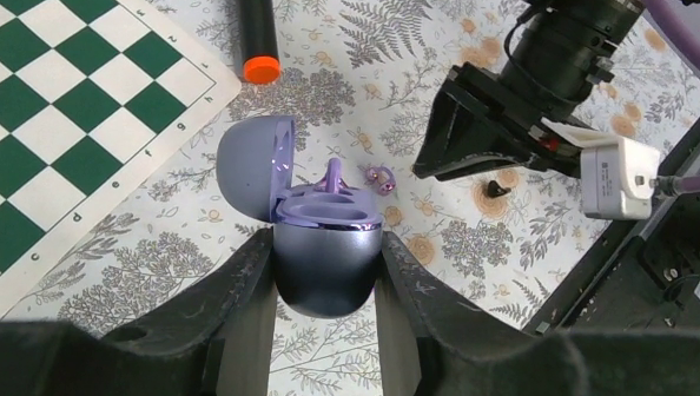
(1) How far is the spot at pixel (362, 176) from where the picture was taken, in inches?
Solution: 18.5 inches from the camera.
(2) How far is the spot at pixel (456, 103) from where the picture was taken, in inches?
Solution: 14.8 inches from the camera.
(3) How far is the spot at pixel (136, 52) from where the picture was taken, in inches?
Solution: 16.7 inches from the camera.
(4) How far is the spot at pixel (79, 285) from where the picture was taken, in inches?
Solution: 13.6 inches from the camera.
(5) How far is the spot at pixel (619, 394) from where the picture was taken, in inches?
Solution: 1.3 inches from the camera.
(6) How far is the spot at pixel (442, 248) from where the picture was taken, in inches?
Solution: 18.7 inches from the camera.
